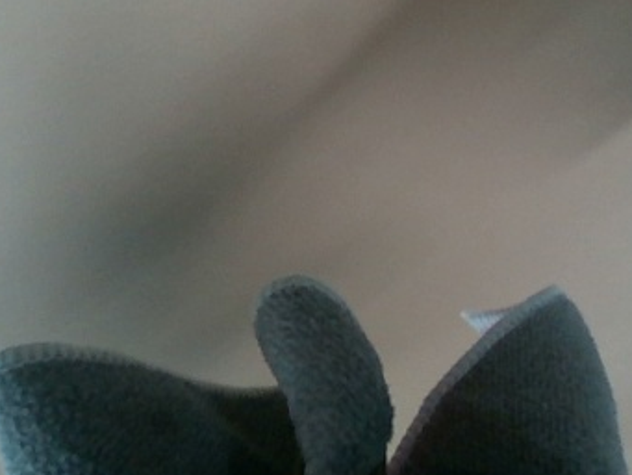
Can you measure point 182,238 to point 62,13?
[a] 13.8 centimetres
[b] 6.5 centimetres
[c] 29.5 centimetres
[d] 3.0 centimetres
a
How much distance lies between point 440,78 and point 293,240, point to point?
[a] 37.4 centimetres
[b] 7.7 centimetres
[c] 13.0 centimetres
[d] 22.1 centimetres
c
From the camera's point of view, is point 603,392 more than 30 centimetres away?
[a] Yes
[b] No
b
